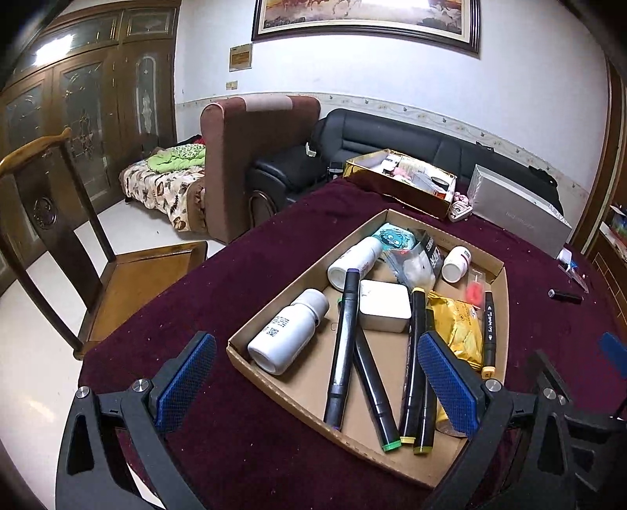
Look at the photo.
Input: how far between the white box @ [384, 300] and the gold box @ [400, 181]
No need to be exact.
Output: 30 centimeters
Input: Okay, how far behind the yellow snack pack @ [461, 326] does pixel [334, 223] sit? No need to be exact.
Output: 18 centimeters
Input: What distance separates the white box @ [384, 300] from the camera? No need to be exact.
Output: 21 centimeters
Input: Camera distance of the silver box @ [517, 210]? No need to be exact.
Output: 39 centimeters
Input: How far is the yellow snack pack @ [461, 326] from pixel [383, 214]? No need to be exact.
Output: 20 centimeters
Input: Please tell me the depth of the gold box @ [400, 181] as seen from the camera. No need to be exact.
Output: 42 centimeters
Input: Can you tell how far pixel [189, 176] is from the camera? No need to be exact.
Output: 143 centimeters
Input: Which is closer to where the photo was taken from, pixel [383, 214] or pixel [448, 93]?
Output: pixel [383, 214]
